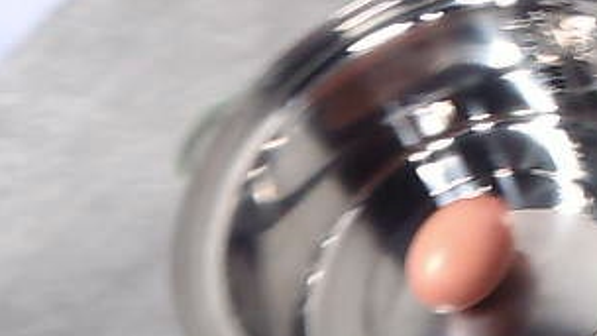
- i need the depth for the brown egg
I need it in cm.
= 38.2
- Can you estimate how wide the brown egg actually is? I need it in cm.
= 4.8
